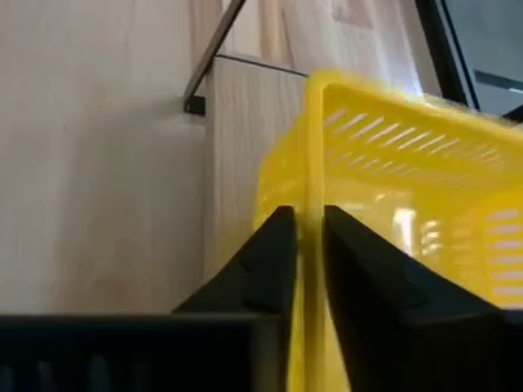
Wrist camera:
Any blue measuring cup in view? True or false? False.
